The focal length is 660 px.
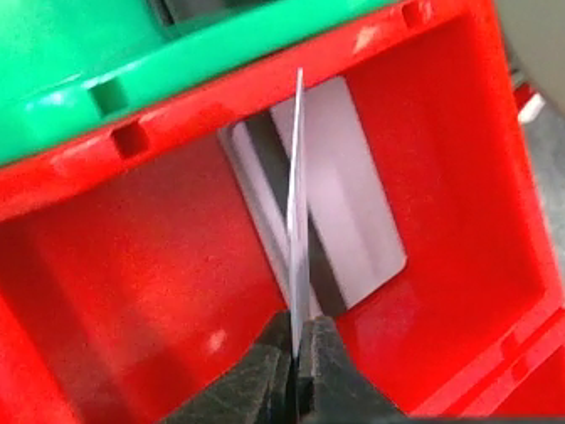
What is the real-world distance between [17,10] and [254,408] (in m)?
0.164

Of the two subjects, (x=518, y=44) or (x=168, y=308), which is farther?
(x=518, y=44)

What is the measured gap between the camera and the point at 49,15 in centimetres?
21.0

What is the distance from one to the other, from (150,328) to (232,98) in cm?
10.3

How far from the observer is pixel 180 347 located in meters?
0.235

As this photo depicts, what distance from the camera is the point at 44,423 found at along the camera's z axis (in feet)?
0.553

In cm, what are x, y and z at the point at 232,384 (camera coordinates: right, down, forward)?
(-0.7, 2.6, 9.8)

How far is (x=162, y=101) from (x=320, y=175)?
115mm

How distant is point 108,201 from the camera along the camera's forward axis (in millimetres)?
219

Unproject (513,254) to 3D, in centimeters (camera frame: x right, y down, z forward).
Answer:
(8.2, 1.5, 22.8)

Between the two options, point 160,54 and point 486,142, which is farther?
point 486,142

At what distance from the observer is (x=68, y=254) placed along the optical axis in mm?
213

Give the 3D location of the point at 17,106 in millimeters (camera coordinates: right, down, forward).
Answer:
(-52, -21, 135)

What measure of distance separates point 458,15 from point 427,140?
53 millimetres

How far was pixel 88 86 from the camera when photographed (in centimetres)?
14.0

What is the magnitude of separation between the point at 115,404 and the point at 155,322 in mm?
30

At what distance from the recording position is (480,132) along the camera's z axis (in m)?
0.217

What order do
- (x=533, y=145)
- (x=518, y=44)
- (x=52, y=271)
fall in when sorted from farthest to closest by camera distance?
(x=533, y=145), (x=518, y=44), (x=52, y=271)

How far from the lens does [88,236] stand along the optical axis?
21.6 cm

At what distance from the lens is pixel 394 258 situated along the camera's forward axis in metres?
0.277

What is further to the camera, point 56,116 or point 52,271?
point 52,271

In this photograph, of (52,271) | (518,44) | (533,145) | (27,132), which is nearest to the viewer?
(27,132)

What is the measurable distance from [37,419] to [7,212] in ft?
0.188
